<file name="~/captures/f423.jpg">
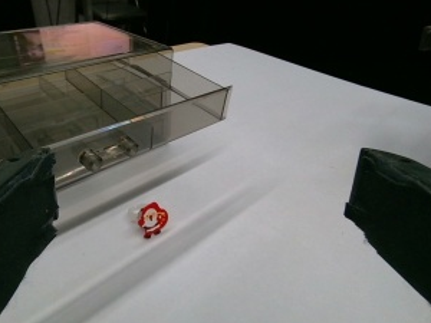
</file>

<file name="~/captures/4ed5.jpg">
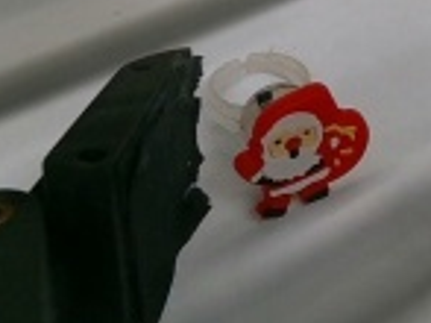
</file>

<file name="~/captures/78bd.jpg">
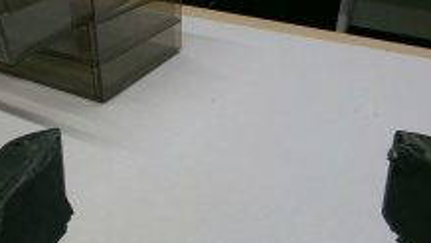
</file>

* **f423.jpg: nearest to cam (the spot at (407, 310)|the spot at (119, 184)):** the spot at (407, 310)
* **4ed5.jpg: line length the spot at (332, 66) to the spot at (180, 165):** 5.4 cm
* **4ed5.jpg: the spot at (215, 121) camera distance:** 12.3 cm
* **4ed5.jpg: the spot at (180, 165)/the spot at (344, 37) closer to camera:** the spot at (180, 165)
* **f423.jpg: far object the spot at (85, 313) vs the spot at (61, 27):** the spot at (61, 27)
